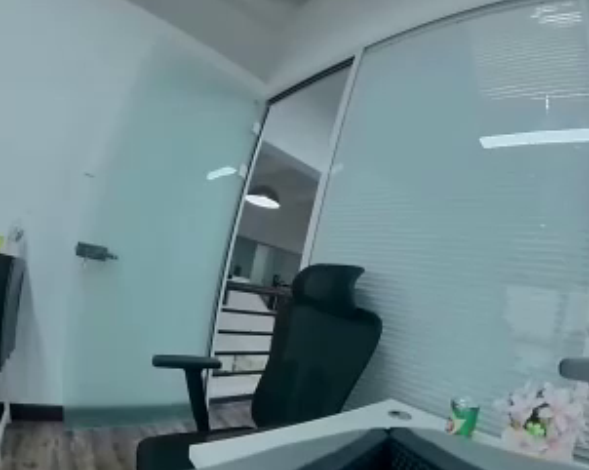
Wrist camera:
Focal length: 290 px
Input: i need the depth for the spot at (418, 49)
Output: I'd estimate 1.23 m.
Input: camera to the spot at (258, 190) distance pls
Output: The spot at (258, 190) sits about 2.39 m away.
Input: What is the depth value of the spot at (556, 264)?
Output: It's roughly 0.56 m from the lens.
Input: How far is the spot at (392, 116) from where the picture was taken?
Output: Approximately 1.21 m.
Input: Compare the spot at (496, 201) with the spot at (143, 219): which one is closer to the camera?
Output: the spot at (496, 201)
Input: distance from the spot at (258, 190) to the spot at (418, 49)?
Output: About 1.52 m, straight-line.
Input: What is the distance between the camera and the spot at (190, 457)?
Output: Roughly 0.42 m.
